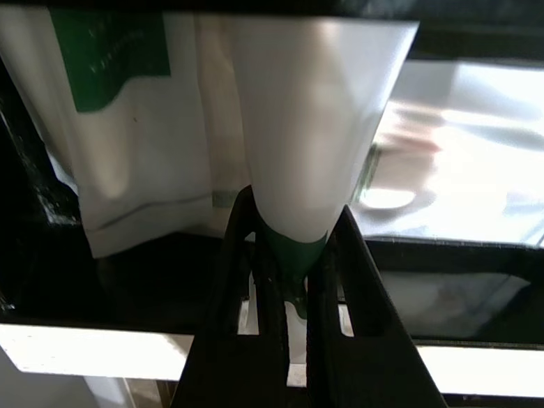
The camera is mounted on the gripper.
Can you see whether the green label at (118,54) or the point at (98,275) is farther from the camera?

The point at (98,275)

Can you see whether the point at (117,346) or the point at (139,238) is farther from the camera?

The point at (117,346)

Can you see whether the point at (10,342) or the point at (541,97) is farther from the camera?

The point at (10,342)

Distance of the point at (144,100) from the lens, in cm?

11.7 cm

Tell me the distance from the viewpoint to the point at (516,49). Answer in cm.

11.8 cm

In three-dimensional space, how far apart are the point at (117,346) and the point at (144,100), in cm?

19.3 cm

